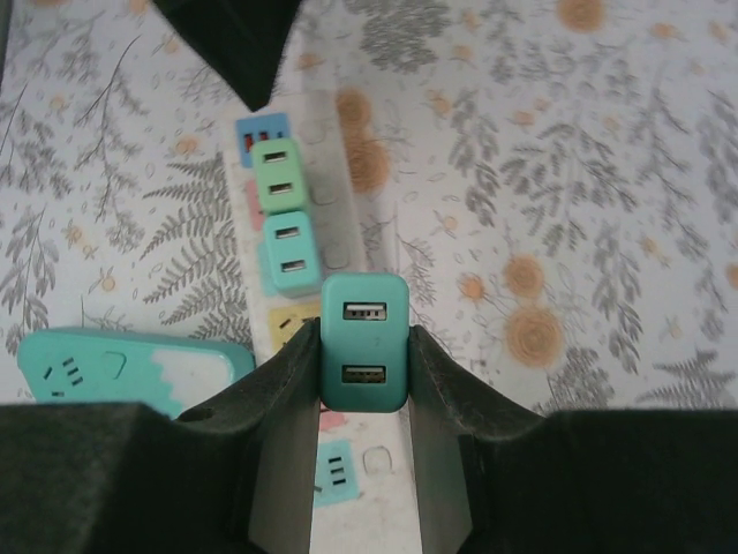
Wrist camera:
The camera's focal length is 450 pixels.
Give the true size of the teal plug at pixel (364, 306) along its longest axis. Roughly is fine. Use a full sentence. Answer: Along its longest axis, the teal plug at pixel (364, 306) measures 0.04 m.
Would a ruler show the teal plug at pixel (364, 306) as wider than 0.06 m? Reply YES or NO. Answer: NO.
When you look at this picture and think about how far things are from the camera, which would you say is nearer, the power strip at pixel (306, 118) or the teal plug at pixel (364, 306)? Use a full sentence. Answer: Between the teal plug at pixel (364, 306) and the power strip at pixel (306, 118), the nearer to the camera turns out to be the teal plug.
